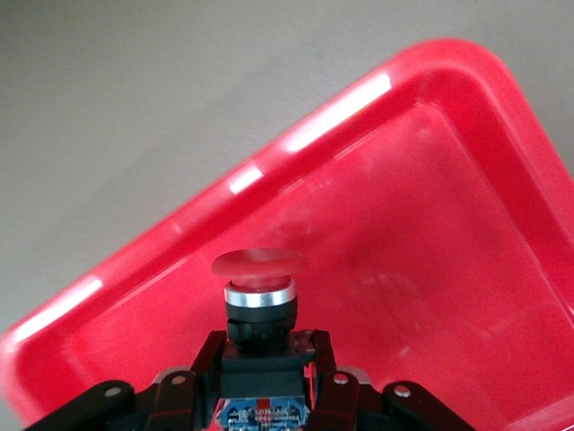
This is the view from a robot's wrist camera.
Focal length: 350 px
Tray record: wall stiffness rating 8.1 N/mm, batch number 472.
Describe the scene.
A shiny red tray with rounded corners lies tilted on a plain grey surface, and nothing can be seen inside it. At the bottom of the view is a black robot tool with a silver ring and a soft red tip. Bright reflections run along the tray's rim.
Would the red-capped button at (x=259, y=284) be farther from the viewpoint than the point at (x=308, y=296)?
no
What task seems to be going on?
A robot tool with a soft cup-like tip seems to be held over an empty tray, perhaps ready to pick or place something.
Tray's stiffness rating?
8.1 N/mm
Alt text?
Robot tool over a red tray
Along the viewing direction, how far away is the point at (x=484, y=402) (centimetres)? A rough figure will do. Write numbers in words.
twenty-one centimetres
